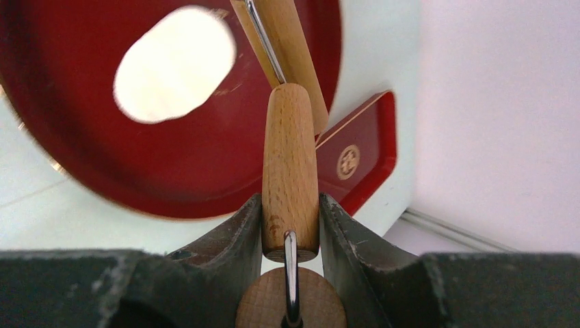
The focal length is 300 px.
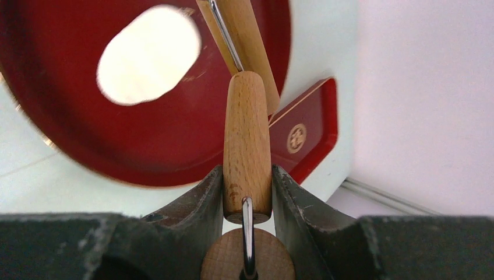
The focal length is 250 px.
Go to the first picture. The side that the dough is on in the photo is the left.
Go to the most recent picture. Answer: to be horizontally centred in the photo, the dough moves right.
